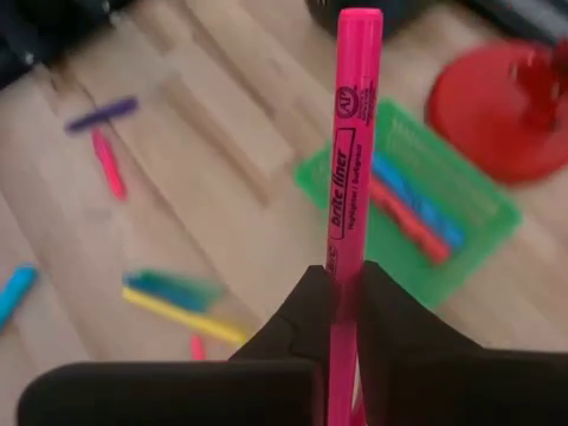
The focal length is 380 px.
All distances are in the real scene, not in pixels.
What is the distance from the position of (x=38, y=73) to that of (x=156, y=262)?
29.8cm

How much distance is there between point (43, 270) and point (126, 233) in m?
0.091

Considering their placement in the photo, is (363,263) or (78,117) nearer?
(363,263)

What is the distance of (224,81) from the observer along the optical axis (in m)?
0.436

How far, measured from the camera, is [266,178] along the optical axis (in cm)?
38.9

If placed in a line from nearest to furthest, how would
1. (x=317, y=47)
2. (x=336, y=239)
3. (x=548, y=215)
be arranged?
(x=336, y=239) → (x=548, y=215) → (x=317, y=47)

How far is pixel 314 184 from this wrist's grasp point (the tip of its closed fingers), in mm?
232

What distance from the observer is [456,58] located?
1.228 feet

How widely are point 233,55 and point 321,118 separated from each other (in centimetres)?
13.5

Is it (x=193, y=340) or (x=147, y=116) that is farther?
(x=147, y=116)

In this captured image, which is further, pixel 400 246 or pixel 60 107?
pixel 60 107

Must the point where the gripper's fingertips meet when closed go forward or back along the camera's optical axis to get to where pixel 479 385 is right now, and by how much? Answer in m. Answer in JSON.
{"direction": "back", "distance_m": 0.069}

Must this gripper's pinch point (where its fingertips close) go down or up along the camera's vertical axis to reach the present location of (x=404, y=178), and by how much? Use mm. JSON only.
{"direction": "up", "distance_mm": 52}

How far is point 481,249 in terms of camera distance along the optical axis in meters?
0.292

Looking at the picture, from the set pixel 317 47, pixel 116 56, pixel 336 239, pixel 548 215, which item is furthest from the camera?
pixel 116 56

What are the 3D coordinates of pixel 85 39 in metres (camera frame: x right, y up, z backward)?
(-0.247, 0.216, -0.486)

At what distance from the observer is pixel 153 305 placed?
1.173 feet

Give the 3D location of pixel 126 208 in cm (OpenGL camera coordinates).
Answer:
(-16.3, 0.4, -40.2)

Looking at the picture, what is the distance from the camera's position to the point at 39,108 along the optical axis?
0.461 metres

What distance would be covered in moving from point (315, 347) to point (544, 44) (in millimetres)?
455

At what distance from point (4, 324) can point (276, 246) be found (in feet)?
0.906

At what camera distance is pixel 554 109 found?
0.311 m

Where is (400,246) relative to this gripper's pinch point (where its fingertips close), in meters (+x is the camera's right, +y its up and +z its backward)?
(0.091, -0.011, -0.237)

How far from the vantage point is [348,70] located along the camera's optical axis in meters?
0.083

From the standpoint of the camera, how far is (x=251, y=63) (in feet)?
1.439

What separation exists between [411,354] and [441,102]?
35.3 cm

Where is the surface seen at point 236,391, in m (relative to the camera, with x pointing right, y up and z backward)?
(-0.004, -0.016, -0.035)
